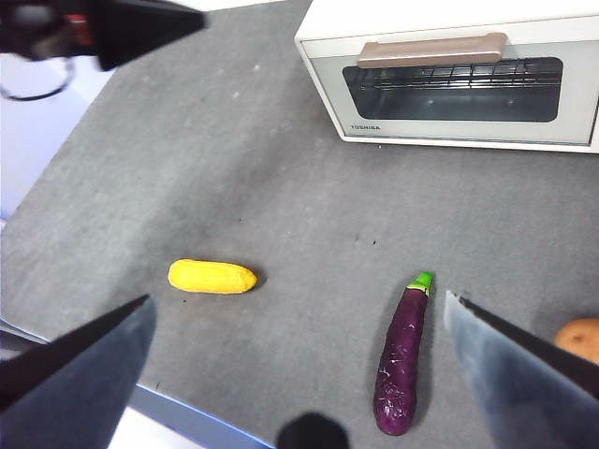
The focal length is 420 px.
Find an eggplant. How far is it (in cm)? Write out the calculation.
Location: (402, 359)
Edges: (383, 350), (418, 355)
Span in pixels = sqrt((418 - 383)^2 + (355 - 350)^2) = 35 px
Actual span: about 3.5 cm
Depth = focal length * actual span / span in pixels = 420 * 3.5 / 35 = 42.0 cm
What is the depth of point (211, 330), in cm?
55.4
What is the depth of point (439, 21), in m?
0.384
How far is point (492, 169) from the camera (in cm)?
51.9
